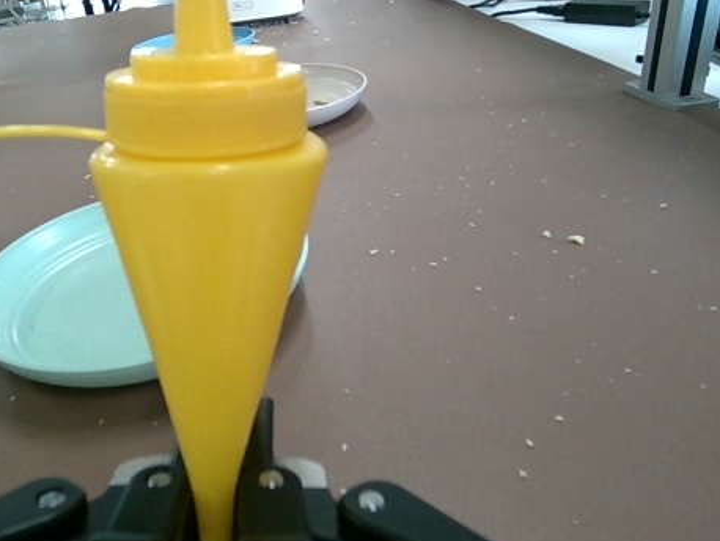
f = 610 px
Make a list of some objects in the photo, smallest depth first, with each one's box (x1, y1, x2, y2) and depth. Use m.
1. white plate: [300, 63, 366, 127]; 0.689 m
2. blue bowl: [132, 27, 255, 52]; 1.002 m

